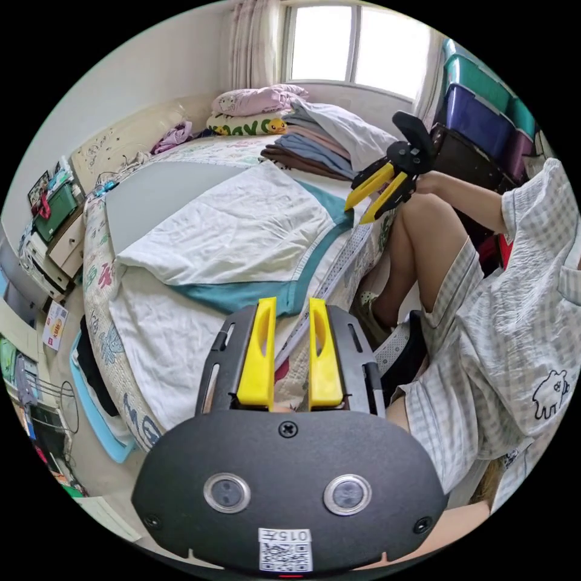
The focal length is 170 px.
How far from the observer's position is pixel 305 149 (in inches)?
21.55

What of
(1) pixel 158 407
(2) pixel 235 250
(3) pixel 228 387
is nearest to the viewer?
(3) pixel 228 387

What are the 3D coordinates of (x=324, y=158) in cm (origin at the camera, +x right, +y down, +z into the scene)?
(12.0, -54.1, 52.9)

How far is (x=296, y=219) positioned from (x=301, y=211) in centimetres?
3.7

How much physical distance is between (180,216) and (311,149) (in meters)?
0.56

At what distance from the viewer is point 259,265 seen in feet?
0.98

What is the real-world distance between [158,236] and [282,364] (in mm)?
442

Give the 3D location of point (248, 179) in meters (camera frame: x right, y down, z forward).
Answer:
(-0.151, -0.392, 0.480)

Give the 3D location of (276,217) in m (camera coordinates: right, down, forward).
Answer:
(-0.040, -0.185, 0.374)

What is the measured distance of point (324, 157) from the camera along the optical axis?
529 mm

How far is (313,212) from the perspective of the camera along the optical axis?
1.279 ft

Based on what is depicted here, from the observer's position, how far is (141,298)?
26.0 cm

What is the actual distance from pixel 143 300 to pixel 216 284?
170mm

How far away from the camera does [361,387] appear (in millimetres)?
63

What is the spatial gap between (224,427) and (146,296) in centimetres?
34.9

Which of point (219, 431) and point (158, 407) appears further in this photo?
point (158, 407)

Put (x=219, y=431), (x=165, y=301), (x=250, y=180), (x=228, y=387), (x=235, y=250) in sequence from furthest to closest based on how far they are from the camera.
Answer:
(x=250, y=180) → (x=235, y=250) → (x=165, y=301) → (x=228, y=387) → (x=219, y=431)

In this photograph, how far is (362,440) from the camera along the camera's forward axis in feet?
0.13

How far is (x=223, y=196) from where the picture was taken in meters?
0.43

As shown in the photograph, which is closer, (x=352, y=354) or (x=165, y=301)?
(x=352, y=354)

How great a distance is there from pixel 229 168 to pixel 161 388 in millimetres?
806

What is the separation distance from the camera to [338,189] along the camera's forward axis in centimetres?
46.8
